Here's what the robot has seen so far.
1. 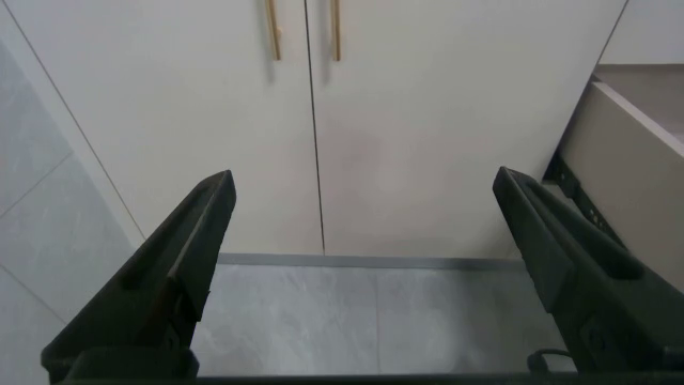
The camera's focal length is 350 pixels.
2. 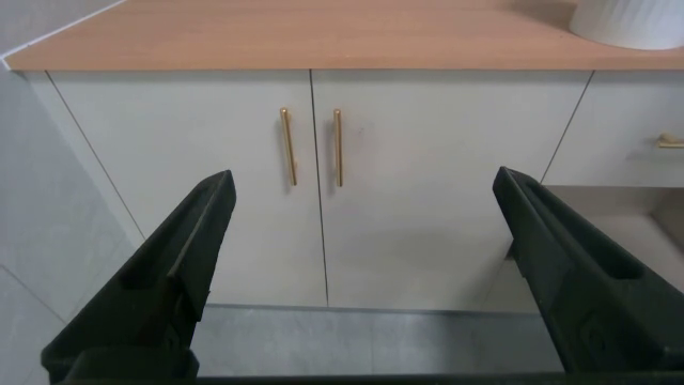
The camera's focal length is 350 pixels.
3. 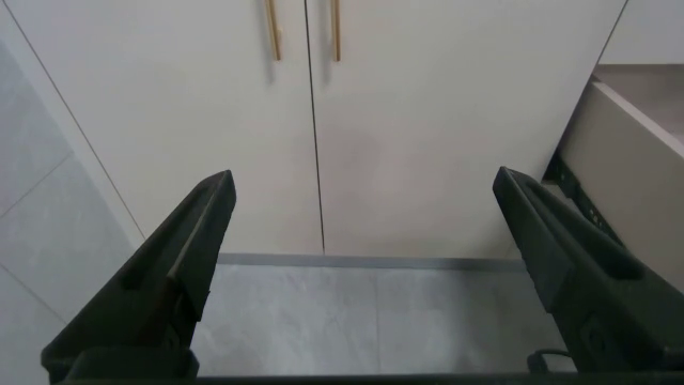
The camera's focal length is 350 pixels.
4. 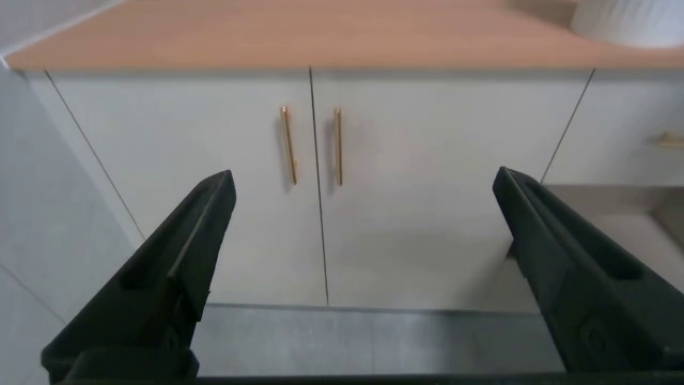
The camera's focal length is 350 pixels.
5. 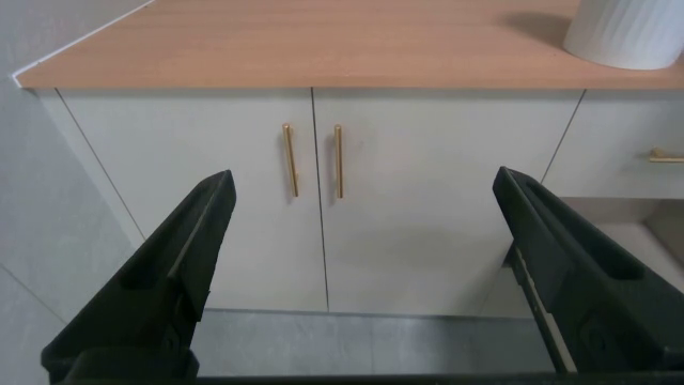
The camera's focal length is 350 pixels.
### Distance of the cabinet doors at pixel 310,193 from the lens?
61.3 centimeters.

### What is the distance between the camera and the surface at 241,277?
80.4 centimeters.

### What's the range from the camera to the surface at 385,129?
51.9 centimeters.

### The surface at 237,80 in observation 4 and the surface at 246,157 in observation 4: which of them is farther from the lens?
The surface at 246,157 in observation 4.

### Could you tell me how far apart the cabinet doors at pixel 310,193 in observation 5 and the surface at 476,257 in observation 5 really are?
37.2 centimeters.

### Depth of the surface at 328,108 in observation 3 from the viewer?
51.0 centimeters.

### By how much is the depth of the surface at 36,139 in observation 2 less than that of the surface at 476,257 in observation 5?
21.0 centimeters.

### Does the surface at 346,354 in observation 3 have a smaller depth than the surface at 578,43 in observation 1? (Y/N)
N.

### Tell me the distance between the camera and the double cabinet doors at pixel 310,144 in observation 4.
54.6 centimeters.

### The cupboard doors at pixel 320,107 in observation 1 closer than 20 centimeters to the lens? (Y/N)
N.

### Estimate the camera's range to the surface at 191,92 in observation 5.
48.7 centimeters.

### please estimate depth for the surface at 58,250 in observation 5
56.0 centimeters.

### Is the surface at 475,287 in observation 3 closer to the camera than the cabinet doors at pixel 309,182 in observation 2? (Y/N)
N.

